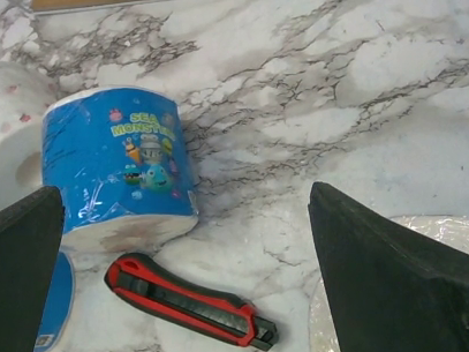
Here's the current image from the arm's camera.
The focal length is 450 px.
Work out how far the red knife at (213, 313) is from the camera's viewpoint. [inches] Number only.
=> 13.1
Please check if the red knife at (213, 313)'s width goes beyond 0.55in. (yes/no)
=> yes
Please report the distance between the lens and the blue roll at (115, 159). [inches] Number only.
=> 12.1
